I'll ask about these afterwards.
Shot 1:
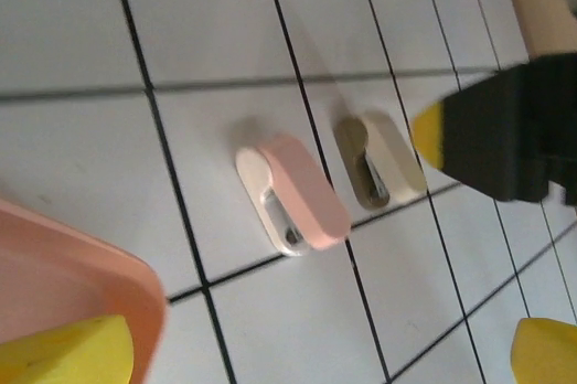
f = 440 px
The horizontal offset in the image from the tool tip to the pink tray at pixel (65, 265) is 10 cm left.
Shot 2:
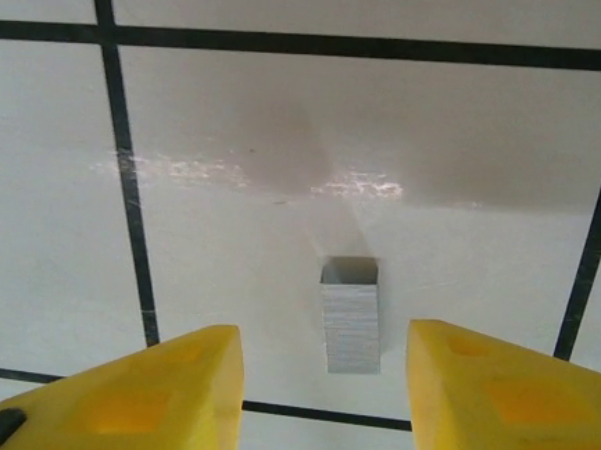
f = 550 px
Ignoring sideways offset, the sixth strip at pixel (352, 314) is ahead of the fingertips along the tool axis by 3 cm.
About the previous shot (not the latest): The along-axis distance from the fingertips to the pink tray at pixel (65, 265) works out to 6 cm.
